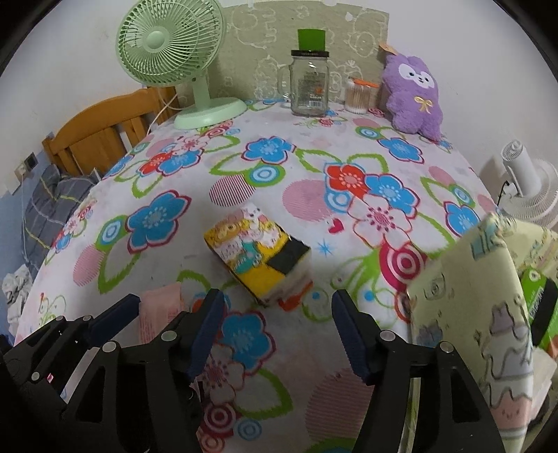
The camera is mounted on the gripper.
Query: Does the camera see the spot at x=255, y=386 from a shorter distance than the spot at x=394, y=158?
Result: yes
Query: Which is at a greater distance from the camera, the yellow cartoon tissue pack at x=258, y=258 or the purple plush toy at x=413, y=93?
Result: the purple plush toy
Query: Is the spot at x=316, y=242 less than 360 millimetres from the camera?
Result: yes
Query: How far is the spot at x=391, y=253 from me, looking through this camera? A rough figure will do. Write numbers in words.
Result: one hundred seventy-two millimetres
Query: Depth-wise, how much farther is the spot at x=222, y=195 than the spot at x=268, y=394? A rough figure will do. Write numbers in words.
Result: one hundred eighteen millimetres
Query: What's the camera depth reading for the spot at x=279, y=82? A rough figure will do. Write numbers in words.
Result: four hundred thirty-seven millimetres
